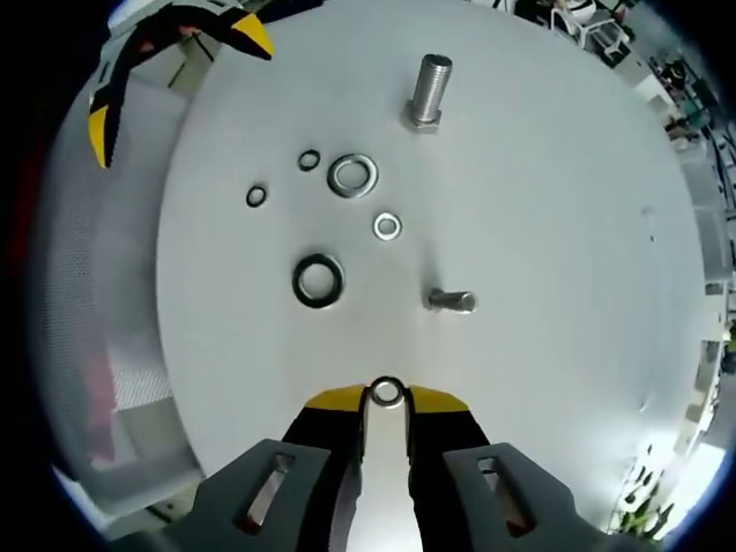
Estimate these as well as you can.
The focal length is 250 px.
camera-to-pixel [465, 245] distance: 0.16 metres
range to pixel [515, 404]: 0.15 metres
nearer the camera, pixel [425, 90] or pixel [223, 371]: pixel [425, 90]
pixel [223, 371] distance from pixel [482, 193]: 0.24 metres
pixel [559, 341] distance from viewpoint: 0.15 metres
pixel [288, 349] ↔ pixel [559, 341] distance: 0.21 metres
